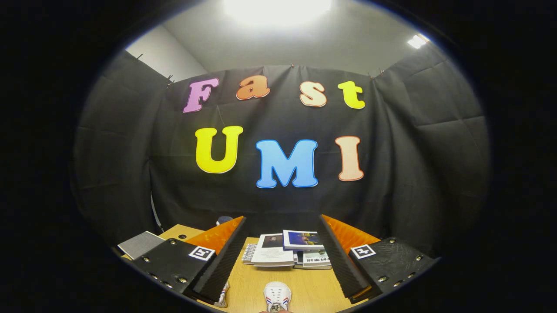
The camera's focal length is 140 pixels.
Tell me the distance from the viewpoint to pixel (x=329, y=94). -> Roughly 34.3 inches
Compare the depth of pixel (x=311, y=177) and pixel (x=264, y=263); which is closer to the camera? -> Pixel (x=264, y=263)
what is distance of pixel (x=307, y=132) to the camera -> Roughly 32.6 inches
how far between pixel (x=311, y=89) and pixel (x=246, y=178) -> Roughly 32.4 inches
